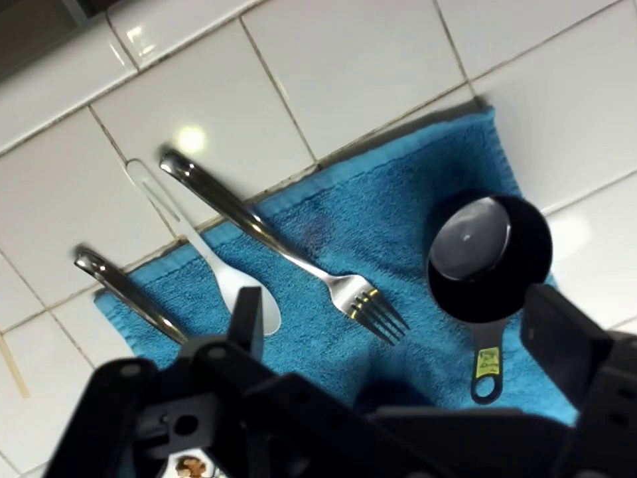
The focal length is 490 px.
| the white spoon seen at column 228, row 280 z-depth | 13.4 inches |
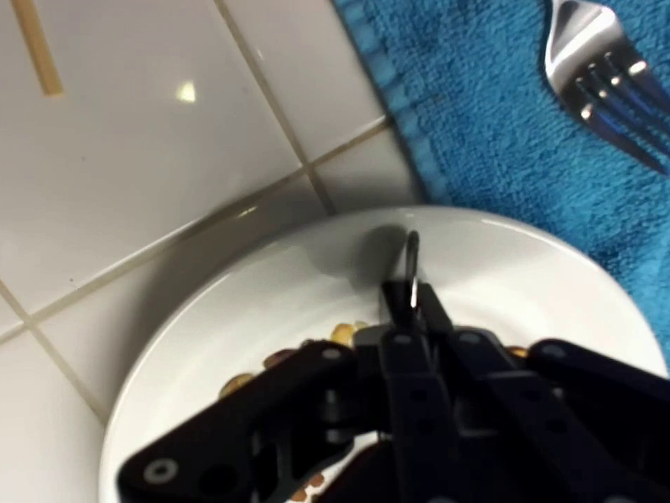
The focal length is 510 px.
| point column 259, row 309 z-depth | 6.5 inches |
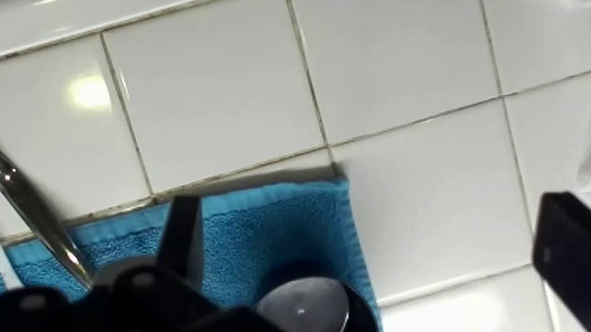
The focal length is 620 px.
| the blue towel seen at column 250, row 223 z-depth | 15.2 inches |
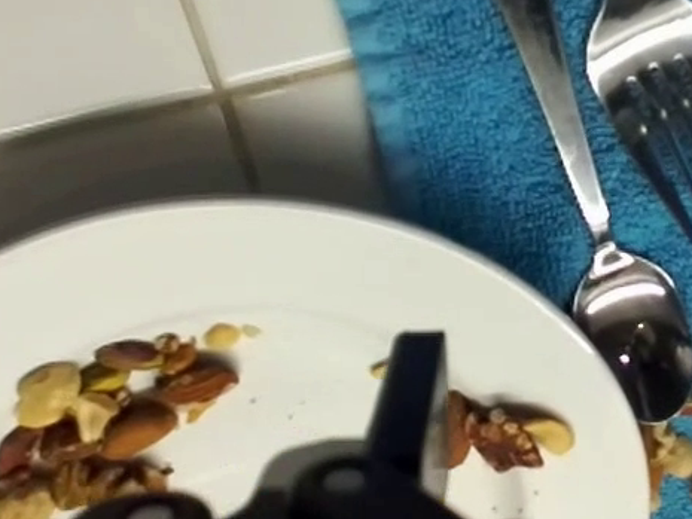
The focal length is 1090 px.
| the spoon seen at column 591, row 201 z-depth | 10.5 inches |
